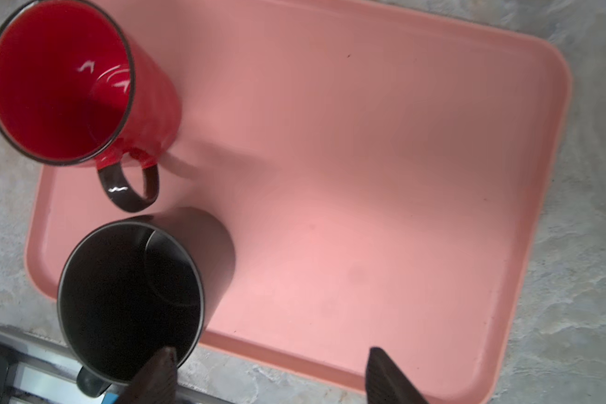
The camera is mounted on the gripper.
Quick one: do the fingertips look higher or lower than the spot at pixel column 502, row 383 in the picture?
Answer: Higher.
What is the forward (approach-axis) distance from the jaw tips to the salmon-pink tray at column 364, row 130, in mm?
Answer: 177
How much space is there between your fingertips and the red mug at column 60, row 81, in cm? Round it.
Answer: 23
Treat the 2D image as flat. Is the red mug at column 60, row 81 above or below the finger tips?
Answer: Above.
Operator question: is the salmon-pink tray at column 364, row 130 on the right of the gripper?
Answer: Yes.
